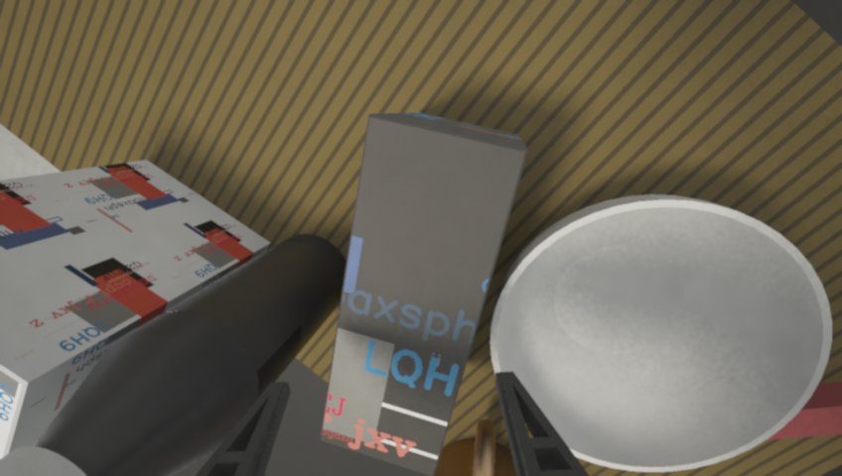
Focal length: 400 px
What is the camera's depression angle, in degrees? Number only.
69
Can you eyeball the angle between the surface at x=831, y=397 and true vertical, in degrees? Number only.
0
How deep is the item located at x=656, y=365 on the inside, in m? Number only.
0.045
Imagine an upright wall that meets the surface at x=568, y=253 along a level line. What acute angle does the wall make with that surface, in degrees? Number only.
59
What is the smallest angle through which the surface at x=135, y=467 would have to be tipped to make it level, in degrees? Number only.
70
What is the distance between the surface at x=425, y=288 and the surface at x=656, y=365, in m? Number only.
0.147
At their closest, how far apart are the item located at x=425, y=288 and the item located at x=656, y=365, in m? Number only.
0.008
